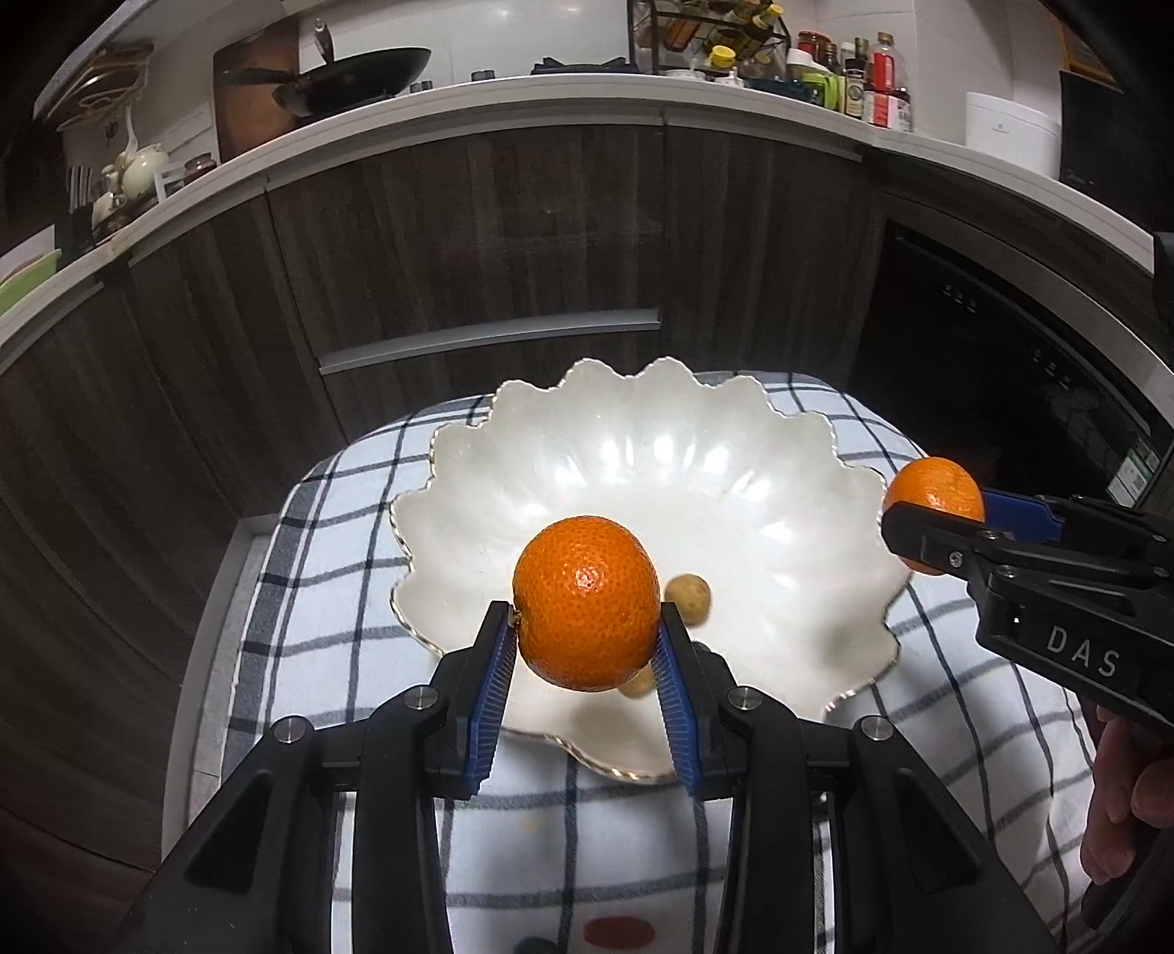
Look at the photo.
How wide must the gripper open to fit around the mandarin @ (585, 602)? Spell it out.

Thirty-five millimetres

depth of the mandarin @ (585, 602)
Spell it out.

Ninety-five millimetres

